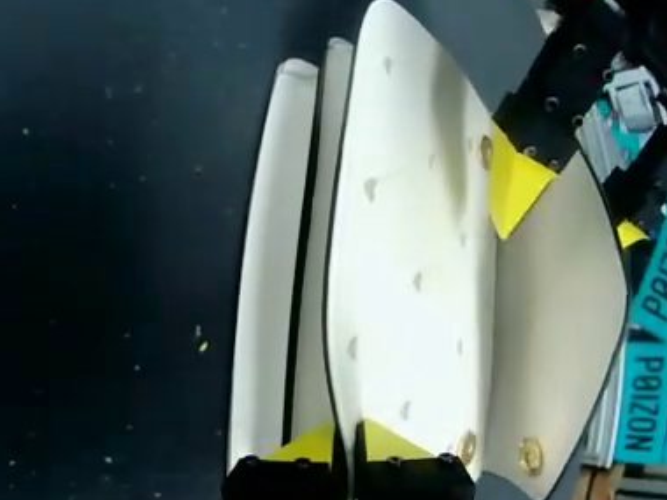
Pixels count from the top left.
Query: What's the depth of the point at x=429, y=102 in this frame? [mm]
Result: About 141 mm.
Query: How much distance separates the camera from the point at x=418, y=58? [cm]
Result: About 13.9 cm.
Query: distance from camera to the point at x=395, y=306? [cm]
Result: About 12.1 cm.
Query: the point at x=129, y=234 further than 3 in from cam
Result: Yes.
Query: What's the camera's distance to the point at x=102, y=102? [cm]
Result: About 10.8 cm.
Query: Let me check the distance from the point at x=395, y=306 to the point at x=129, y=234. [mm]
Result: About 93 mm.
